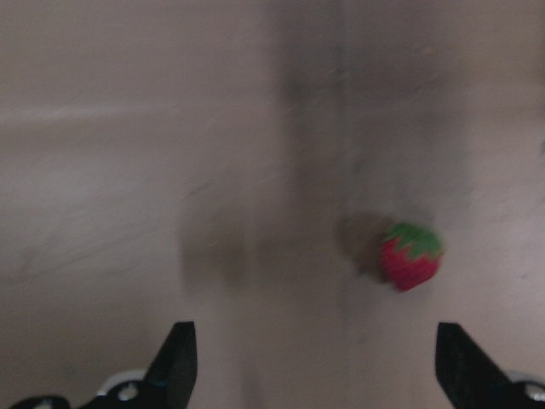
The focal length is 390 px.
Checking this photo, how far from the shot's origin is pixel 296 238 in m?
0.211

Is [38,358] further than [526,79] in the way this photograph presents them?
No

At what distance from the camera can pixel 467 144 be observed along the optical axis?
23.1 cm

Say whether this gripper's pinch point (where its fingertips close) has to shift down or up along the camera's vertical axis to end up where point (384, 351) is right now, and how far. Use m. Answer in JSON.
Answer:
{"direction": "down", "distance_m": 0.027}

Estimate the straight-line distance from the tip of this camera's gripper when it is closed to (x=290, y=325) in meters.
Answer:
0.055

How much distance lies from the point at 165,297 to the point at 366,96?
14.9 cm

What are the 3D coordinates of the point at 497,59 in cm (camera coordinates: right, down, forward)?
(13.1, -8.6, 23.1)

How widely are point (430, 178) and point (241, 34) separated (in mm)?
130

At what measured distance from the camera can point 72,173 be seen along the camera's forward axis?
0.184m

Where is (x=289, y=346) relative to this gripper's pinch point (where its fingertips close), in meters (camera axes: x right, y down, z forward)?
(-0.004, 0.019, 0.055)

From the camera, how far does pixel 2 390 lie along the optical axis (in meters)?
0.185

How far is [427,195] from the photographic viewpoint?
22.7 centimetres

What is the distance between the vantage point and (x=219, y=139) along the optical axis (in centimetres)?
19.8

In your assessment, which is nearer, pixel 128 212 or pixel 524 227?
pixel 128 212

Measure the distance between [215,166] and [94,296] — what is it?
0.281ft

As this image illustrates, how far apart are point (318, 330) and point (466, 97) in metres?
0.158

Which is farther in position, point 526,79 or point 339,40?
point 526,79

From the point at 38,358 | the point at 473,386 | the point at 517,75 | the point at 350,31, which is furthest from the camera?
the point at 517,75

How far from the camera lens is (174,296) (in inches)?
7.84

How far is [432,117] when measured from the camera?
0.735ft

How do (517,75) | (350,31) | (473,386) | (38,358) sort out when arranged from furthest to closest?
(517,75), (350,31), (38,358), (473,386)

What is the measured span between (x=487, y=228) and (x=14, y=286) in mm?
257

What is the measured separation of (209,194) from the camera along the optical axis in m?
0.199

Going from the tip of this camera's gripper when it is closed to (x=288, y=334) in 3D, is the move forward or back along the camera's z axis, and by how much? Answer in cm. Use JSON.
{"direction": "forward", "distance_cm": 5.4}

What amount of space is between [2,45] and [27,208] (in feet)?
0.238

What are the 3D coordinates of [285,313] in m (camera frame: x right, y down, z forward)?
(0.006, 0.058, 0.213)

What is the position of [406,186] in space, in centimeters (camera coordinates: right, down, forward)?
(7.5, -1.1, 22.4)
